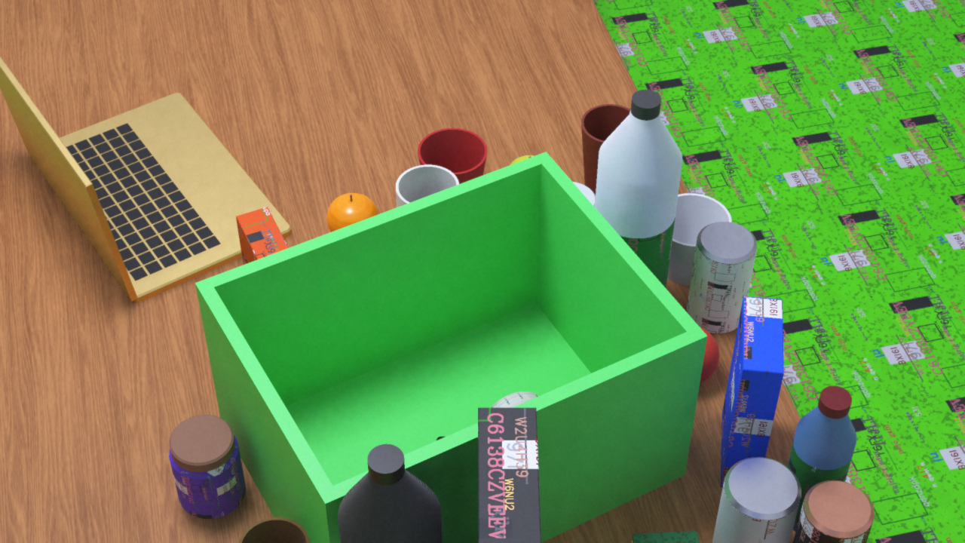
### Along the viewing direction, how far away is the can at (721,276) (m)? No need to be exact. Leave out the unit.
1.7

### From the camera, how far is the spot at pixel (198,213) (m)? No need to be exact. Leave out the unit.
1.9

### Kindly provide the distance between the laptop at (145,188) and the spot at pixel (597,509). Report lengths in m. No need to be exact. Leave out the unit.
0.7

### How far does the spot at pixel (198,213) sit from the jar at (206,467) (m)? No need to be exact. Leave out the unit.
0.5

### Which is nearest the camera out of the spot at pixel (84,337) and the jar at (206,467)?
jar at (206,467)

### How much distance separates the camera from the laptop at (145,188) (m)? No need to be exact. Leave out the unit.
1.9

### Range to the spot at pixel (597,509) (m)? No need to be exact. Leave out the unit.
1.6

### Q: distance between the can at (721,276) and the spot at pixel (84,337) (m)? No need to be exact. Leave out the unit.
0.7

